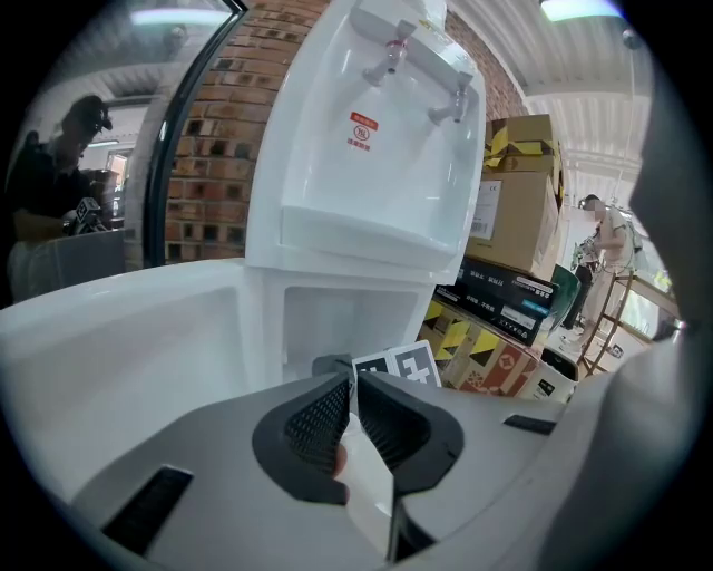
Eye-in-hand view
Q: depth from camera for point column 399, row 265
A: 7.4 inches
Q: depth from camera for point column 215, row 307
A: 4.9 inches
Q: depth from camera for point column 286, row 205
A: 4.9 inches
Q: depth from camera for point column 432, row 167
A: 8.3 inches
